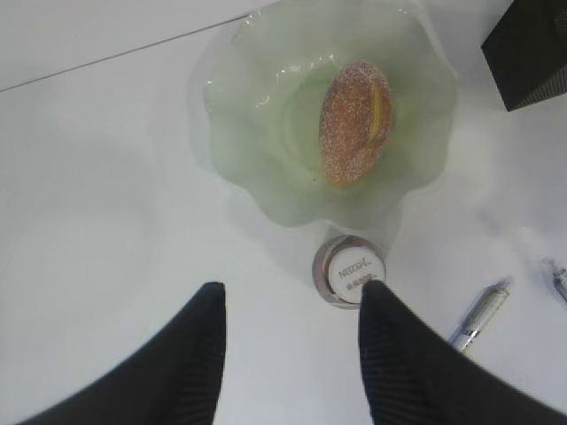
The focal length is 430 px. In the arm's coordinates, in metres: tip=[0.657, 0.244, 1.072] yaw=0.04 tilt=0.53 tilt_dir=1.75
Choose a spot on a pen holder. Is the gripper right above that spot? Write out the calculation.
Pen holder: at (524, 49)
Where the gripper would land: (313, 281)
Error right in the picture ≈ 0.175 m
Error up in the picture ≈ 0.190 m
Picture right, in the arm's axes = (cos(yaw), sin(yaw)) = (cos(0.04), sin(0.04)) = (0.999, 0.040)
Picture up, in the arm's axes = (-sin(yaw), cos(yaw)) = (-0.040, 0.999)
Move = error right × picture right + error up × picture up = 0.175 × (0.999, 0.040) + 0.190 × (-0.040, 0.999) = (0.167, 0.197) m
New position = tip + move = (0.657, 0.244) + (0.167, 0.197) = (0.824, 0.441) m
Distance to move = √(0.167² + 0.197²) = 0.258 m
Lined up (within 0.02 m)? 0.258 ≥ 0.02, so no
